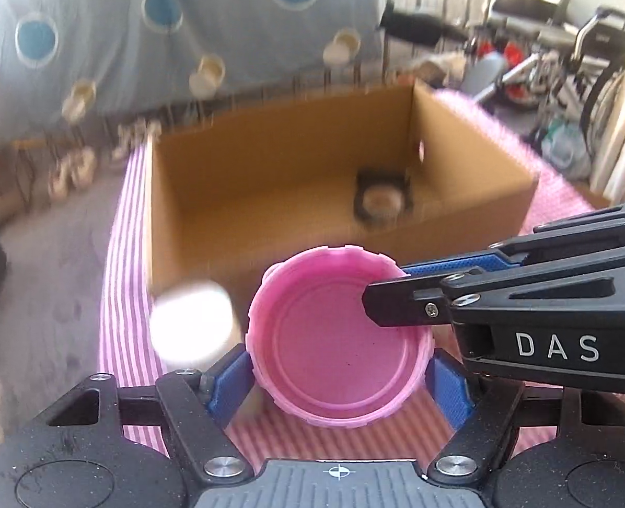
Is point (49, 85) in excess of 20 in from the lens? Yes
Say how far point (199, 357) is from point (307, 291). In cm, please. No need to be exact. 9 cm
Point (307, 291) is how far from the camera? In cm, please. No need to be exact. 14 cm
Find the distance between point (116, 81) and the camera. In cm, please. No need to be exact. 129 cm
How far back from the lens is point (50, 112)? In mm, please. 1258 mm
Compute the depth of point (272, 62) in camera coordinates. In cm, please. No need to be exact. 144 cm
